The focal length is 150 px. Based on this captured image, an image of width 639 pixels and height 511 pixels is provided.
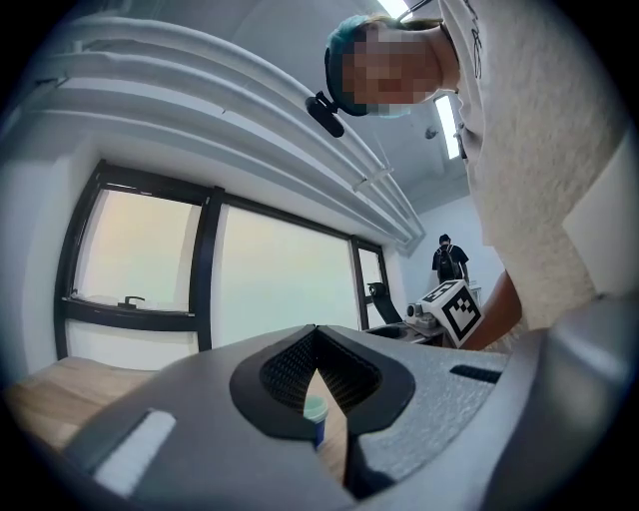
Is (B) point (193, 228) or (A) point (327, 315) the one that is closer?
(B) point (193, 228)

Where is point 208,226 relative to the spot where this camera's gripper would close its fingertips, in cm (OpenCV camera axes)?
(-69.4, -21.9, 71.6)

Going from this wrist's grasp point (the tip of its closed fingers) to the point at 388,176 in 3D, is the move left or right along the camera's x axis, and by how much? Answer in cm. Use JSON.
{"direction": "right", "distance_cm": 66.6}

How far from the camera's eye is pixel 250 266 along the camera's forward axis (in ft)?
3.467

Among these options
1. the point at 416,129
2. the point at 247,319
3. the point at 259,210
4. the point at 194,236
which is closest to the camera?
the point at 194,236

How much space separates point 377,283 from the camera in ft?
5.178

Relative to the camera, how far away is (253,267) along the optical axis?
1.070m

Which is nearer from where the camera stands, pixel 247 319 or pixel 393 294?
pixel 247 319

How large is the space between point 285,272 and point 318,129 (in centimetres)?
110.5

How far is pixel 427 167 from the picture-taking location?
251.8 cm

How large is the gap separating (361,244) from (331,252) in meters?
0.685

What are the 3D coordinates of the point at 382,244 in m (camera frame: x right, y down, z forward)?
(1.167, -0.147, 2.562)

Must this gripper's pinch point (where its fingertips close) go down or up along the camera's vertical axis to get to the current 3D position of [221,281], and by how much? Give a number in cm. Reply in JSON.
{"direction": "down", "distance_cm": 14.3}

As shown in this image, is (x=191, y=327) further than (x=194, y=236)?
No

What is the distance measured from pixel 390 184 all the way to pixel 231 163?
55.83 inches

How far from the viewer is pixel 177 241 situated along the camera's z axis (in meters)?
0.744

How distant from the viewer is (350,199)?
5.368ft

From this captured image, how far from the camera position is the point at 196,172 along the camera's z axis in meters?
0.748

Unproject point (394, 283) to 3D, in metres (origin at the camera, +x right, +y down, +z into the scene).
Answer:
(1.313, 0.537, 2.367)

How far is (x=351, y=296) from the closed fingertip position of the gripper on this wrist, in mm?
1792

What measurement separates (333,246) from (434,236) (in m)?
2.452

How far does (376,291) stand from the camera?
1.479 m

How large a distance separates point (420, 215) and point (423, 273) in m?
1.312

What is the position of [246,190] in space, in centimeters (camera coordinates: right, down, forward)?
(-52.4, -46.0, 101.2)

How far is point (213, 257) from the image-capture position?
817mm

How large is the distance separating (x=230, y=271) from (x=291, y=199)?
721 millimetres

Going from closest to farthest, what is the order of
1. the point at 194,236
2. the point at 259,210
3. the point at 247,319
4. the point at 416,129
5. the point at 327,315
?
1. the point at 194,236
2. the point at 247,319
3. the point at 259,210
4. the point at 327,315
5. the point at 416,129
